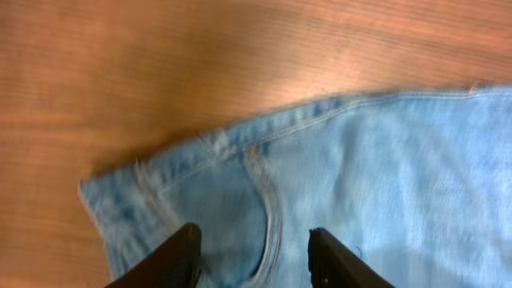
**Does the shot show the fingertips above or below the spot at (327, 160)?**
Below.

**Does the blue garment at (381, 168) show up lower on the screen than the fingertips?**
No.

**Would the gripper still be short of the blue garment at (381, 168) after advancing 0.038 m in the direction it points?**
Yes.

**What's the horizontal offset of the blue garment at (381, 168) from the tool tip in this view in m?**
Right 0.085 m.

